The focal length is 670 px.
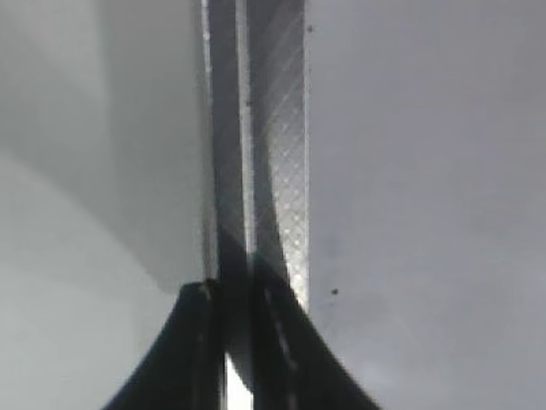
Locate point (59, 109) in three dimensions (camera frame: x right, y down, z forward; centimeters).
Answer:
(-4.0, -1.8, 12.3)

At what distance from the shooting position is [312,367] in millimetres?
91

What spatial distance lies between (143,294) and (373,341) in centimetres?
5.1

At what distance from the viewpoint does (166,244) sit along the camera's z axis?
0.137 m

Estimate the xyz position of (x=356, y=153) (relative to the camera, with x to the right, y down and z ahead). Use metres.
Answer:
(0.015, -0.009, 0.123)

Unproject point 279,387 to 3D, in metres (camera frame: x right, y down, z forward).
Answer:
(0.001, 0.023, 0.087)

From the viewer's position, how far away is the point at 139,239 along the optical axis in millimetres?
136

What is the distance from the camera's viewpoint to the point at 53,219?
5.17 inches

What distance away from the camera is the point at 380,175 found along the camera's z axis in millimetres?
129

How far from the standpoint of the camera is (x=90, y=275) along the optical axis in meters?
0.138

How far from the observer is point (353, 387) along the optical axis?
8.8cm

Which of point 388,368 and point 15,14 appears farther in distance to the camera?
point 388,368

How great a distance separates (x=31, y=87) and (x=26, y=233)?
30 millimetres

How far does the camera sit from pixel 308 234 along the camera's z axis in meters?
0.127

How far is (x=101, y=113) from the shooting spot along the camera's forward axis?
124 mm

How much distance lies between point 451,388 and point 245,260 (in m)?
0.075

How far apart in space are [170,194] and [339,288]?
3.8 centimetres
